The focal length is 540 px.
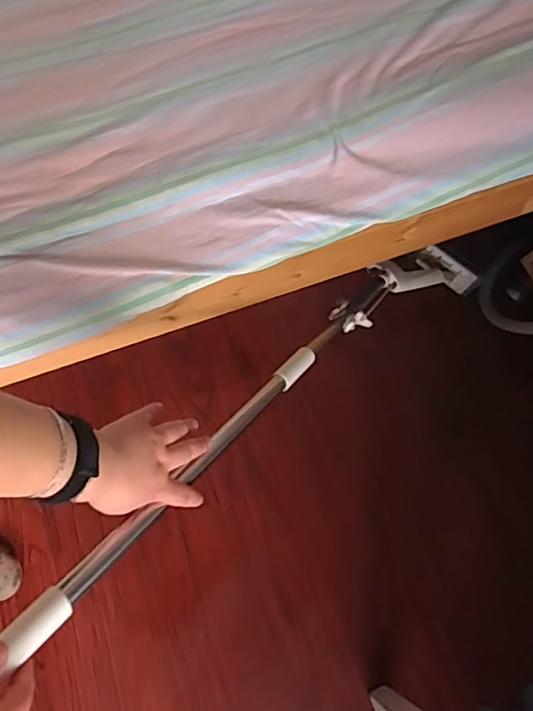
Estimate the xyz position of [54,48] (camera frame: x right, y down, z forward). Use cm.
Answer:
(-34.9, -50.7, 77.7)

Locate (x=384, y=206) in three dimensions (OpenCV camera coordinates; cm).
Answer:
(15.7, -22.0, 77.6)

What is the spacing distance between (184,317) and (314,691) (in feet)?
2.186

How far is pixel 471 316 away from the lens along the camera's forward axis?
1393 millimetres

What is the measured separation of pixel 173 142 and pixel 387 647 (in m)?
0.931

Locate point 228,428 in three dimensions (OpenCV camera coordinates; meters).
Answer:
(-0.052, 0.075, 0.639)

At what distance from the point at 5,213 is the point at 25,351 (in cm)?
19.6

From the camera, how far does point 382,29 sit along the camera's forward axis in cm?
86.5

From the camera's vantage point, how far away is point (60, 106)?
746 millimetres

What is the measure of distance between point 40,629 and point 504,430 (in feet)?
3.720

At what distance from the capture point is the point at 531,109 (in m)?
0.834

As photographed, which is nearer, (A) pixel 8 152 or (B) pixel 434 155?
(A) pixel 8 152

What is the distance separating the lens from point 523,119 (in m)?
0.831

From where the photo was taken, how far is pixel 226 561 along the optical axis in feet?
3.411

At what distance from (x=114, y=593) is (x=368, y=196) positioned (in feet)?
2.656

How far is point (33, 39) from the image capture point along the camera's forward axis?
777mm

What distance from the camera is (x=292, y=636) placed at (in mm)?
1043

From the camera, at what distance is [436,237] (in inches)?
36.54

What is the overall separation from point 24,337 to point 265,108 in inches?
19.14
